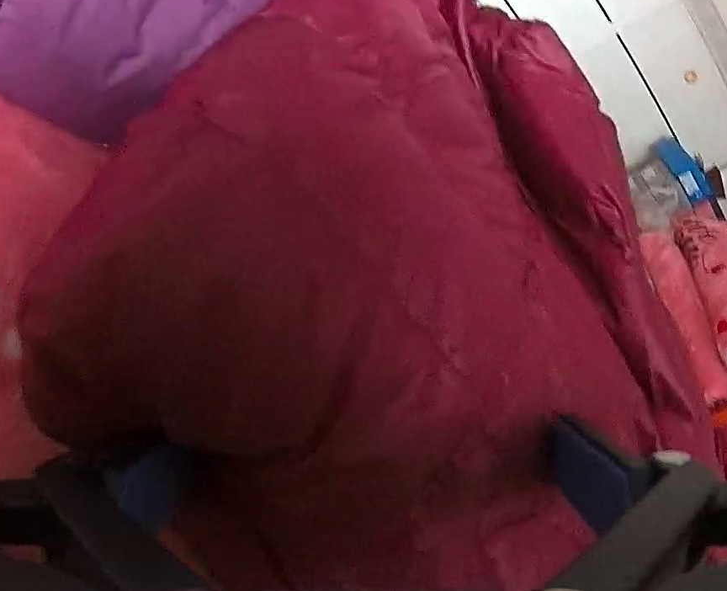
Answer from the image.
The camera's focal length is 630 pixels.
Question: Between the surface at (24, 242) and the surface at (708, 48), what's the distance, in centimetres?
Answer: ~256.2cm

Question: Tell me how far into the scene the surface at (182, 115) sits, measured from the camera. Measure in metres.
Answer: ~0.112m

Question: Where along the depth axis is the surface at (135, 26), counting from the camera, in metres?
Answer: ~0.135m

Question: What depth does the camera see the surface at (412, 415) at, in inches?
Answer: ~4.6in

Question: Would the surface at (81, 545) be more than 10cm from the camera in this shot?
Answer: no

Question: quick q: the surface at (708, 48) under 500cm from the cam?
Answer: yes

